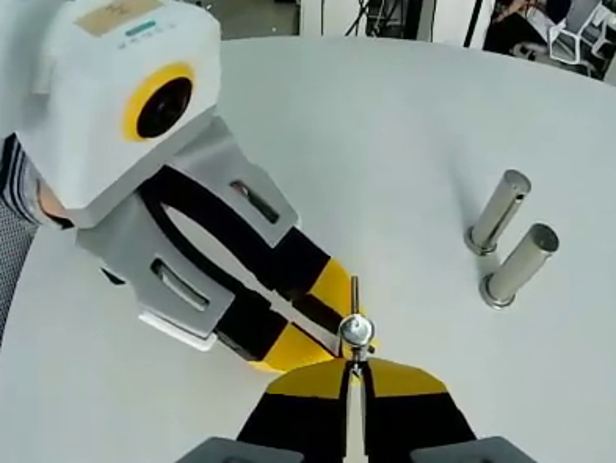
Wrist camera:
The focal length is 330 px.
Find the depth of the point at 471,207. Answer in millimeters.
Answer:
238 mm
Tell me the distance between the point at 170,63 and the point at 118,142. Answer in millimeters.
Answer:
26 mm
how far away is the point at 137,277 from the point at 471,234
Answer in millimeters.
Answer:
208 mm
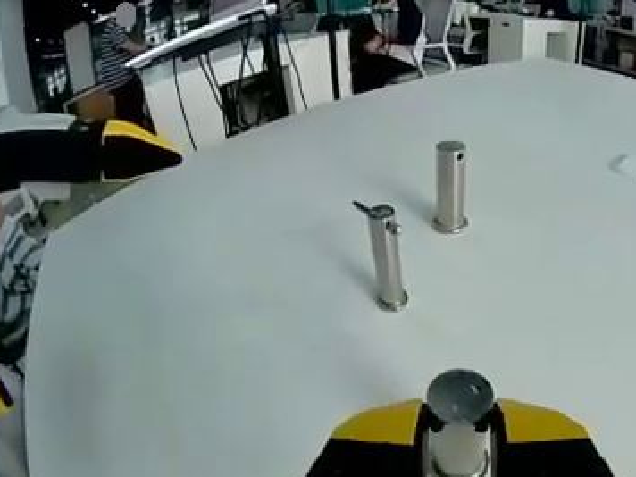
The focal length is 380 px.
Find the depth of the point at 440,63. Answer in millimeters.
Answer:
2352 mm
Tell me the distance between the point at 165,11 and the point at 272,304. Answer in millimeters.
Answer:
4804 mm
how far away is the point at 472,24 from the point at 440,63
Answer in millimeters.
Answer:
1414 mm
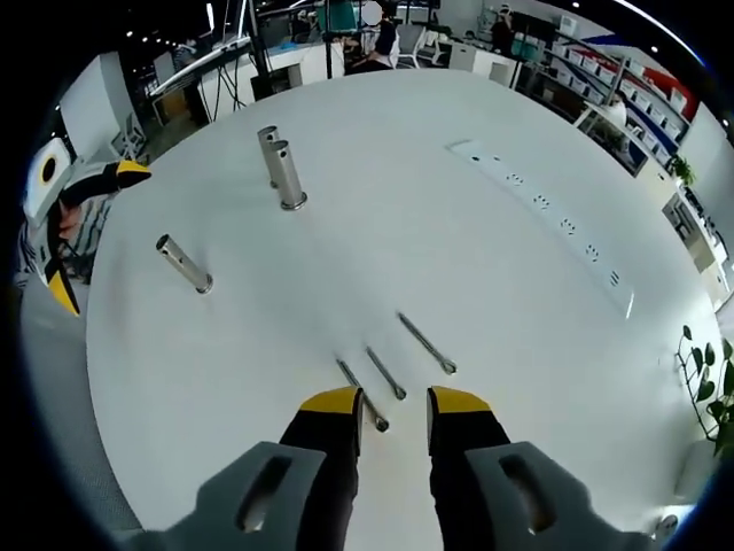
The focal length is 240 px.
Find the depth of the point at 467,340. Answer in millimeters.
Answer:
155 mm
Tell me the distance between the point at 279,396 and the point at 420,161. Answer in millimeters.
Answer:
265 mm
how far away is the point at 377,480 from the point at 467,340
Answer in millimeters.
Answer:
109 mm
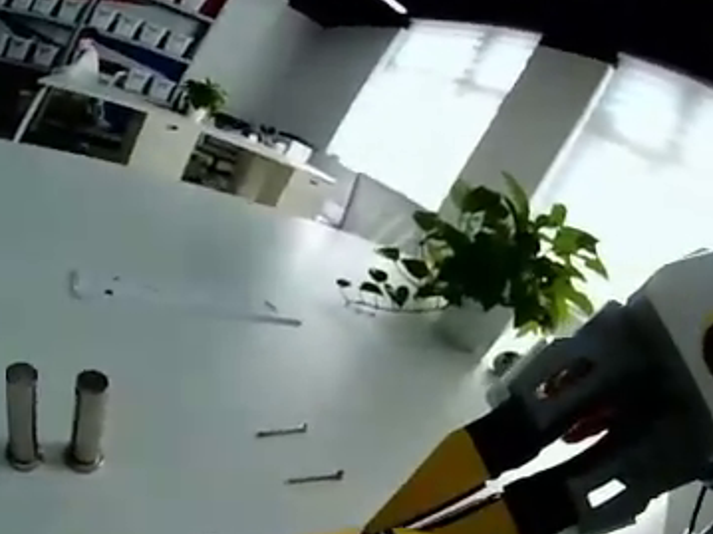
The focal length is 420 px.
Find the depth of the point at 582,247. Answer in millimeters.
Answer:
727 mm
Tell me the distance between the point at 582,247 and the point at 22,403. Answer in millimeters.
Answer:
839 mm
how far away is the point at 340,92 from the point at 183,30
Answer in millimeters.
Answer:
2062 mm
